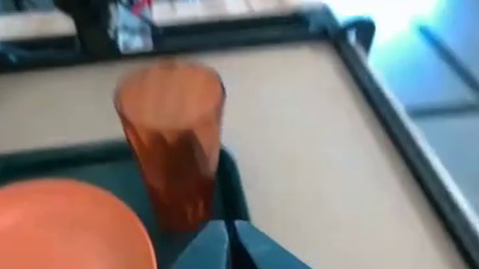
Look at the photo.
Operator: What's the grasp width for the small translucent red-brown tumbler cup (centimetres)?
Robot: 7.6
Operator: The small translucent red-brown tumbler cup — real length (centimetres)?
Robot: 16.4
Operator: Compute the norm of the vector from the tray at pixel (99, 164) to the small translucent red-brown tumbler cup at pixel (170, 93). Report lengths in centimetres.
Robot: 18.6
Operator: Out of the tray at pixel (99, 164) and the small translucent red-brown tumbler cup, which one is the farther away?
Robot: tray
